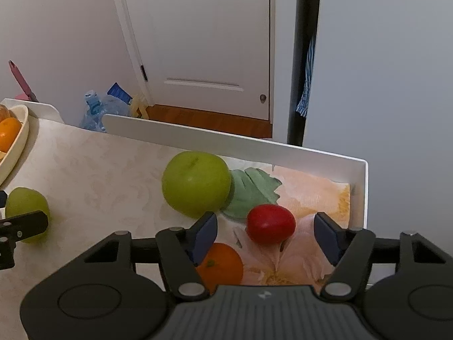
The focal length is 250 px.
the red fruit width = 3.6 cm
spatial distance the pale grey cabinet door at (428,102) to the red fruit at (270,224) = 19.3 cm
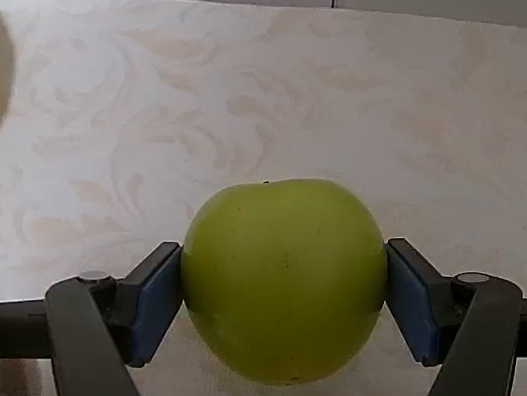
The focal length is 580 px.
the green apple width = 4.8 cm
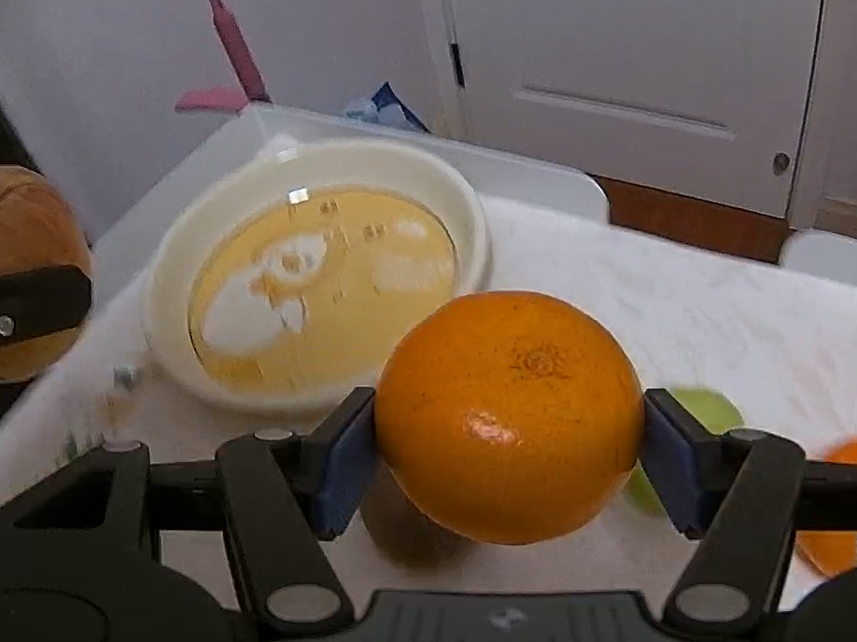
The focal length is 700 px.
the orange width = 5.0 cm
